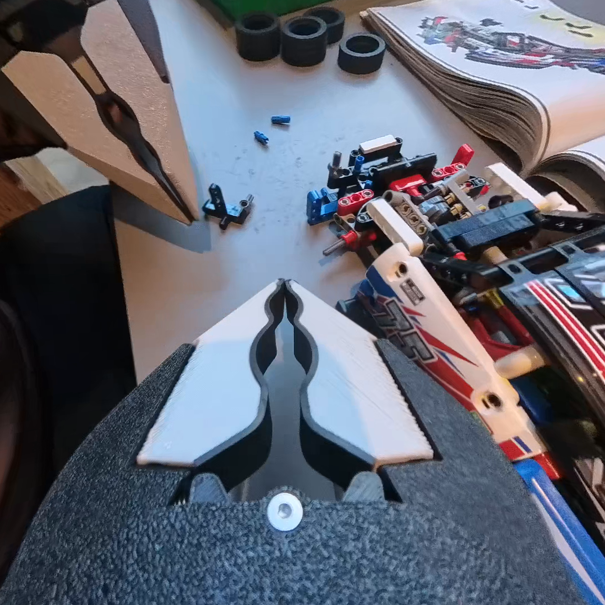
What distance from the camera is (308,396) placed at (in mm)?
77

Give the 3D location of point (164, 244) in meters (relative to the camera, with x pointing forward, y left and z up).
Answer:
(0.207, 0.095, 0.039)

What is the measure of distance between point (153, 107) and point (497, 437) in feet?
0.678

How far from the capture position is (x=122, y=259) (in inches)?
7.91

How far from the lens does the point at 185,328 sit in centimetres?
17.9

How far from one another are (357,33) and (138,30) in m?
0.241

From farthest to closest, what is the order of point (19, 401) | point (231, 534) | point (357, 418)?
1. point (19, 401)
2. point (357, 418)
3. point (231, 534)

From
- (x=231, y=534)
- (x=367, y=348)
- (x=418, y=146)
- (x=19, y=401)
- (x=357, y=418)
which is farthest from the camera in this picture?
(x=418, y=146)

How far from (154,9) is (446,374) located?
490 mm

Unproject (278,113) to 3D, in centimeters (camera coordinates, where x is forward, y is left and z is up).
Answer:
(27.3, 2.2, 16.3)

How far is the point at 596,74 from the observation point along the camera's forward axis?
9.22 inches

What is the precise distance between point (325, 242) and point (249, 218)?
0.057 m

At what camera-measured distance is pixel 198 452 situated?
62mm

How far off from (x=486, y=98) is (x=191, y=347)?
28.2 centimetres

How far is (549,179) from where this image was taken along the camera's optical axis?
220mm

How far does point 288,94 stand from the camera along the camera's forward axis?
0.286 meters

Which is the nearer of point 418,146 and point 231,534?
point 231,534

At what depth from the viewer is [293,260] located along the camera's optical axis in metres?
0.203

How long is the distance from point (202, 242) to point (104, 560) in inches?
7.41

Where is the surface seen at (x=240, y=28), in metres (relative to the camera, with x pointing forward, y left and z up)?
(0.294, 0.059, 0.253)

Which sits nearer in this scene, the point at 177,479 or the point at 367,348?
the point at 177,479

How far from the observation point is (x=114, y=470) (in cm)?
5.8
